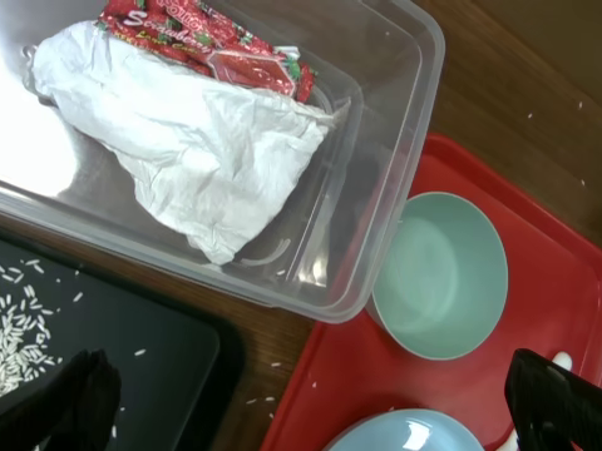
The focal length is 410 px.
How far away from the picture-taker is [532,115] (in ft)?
1.308

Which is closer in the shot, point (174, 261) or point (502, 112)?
point (174, 261)

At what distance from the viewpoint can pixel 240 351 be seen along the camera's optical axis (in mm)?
283

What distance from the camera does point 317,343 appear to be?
11.85 inches

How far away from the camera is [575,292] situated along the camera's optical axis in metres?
0.396

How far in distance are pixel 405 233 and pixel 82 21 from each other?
0.265m

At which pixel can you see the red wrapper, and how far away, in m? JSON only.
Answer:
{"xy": [206, 44], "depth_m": 0.266}

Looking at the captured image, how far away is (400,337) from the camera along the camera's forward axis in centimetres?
31.9

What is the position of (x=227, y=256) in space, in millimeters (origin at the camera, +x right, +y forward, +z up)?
(-47, 263, -20)

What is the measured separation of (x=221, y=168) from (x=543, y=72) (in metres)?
0.356

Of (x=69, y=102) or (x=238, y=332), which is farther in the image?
(x=238, y=332)

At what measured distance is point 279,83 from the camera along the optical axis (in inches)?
10.83

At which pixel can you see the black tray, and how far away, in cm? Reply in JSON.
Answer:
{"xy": [168, 363], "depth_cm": 26.6}

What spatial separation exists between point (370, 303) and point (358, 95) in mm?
165

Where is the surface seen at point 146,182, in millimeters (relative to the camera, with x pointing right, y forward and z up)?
(-96, 255, 27)

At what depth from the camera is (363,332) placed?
1.032 feet

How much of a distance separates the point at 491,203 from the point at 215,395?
28.4cm

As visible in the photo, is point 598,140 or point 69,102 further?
point 598,140

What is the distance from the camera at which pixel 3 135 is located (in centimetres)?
24.7

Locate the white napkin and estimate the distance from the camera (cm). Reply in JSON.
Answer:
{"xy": [188, 139], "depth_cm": 25.3}
